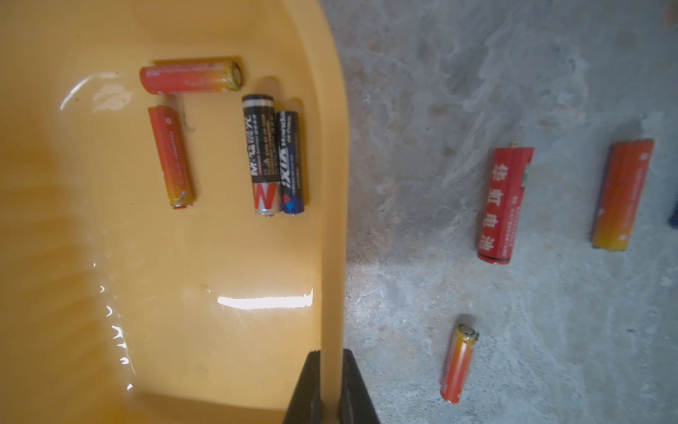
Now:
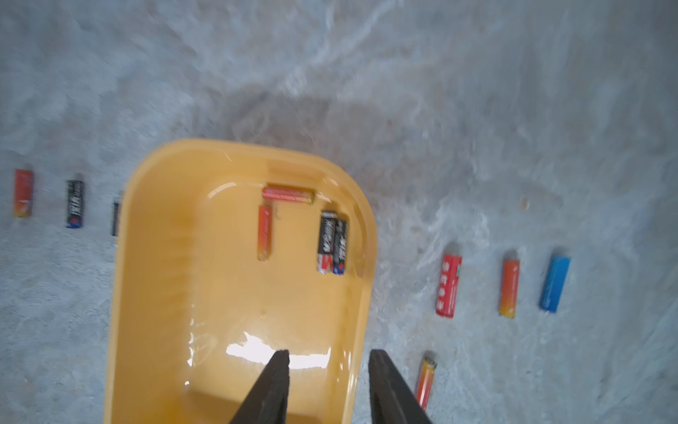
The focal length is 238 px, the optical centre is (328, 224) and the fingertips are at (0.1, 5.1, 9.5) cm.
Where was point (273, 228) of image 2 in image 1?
[187, 148]
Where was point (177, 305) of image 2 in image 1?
[77, 292]
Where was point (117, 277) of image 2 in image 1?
out of view
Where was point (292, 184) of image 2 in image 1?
[198, 55]
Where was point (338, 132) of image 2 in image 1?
out of view
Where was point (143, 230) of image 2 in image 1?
out of view
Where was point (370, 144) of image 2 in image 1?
out of view
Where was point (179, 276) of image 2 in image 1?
[65, 248]
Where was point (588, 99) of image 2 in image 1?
out of view
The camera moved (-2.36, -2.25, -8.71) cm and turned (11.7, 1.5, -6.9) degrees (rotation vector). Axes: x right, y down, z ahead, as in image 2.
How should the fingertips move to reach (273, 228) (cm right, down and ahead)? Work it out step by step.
Match in image 1: (187, 148)
Lens distortion: small
Without the rotation = (187, 148) rotated by (-11.7, -1.5, 6.9) degrees = (193, 182)
Disparity in x = 193 - 273 = -80 px
Pixels from centre = 193 - 328 = -135 px
Depth = (focal length · move right - pixels from centre · move ahead) / disparity = (238 · (-2.36) - (-135) · (-8.71)) / (-80) = (-561.68 - 1175.85) / (-80) = -1737.53 / (-80) = 21.7 cm
Right of the camera = (x - centre x) · depth / focal length = (273 - 328) · 21.7 / 238 = -5.0 cm
Down from the camera = (y - centre y) · depth / focal length = (228 - 224) · 21.7 / 238 = 0.4 cm
From the fingertips = (right, down, depth) - fingertips = (-5.0, 0.4, 21.7) - (0.1, 5.1, 9.5) = (-5.1, -4.7, 12.2) cm
Would closing now pinch that exact spot? no
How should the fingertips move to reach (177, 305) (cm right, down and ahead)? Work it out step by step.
Match in image 1: (77, 292)
Lens distortion: small
Without the rotation = (77, 292) rotated by (-11.7, -1.5, 6.9) degrees = (34, 316)
Disparity in x = 34 - 177 = -143 px
Pixels from centre = 34 - 328 = -294 px
Depth = (focal length · move right - pixels from centre · move ahead) / disparity = (238 · (-2.36) - (-294) · (-8.71)) / (-143) = (-561.68 - 2560.74) / (-143) = -3122.42 / (-143) = 21.8 cm
Right of the camera ≈ -13.8 cm
Down from the camera ≈ 6.9 cm
From the fingertips = (right, down, depth) - fingertips = (-13.8, 6.9, 21.8) - (0.1, 5.1, 9.5) = (-13.9, 1.8, 12.3) cm
Would closing now pinch that exact spot? no
